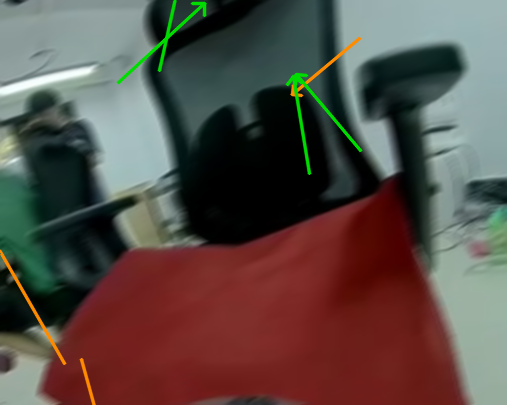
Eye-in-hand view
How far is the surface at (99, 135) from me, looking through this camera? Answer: 3.49 m.
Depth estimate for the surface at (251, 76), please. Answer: 0.59 m.
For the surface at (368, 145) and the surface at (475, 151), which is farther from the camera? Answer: The surface at (368, 145).
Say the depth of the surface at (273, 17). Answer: 0.55 m.
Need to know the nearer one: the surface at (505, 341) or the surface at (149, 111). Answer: The surface at (505, 341).
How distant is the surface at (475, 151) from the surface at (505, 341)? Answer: 1.41 m.
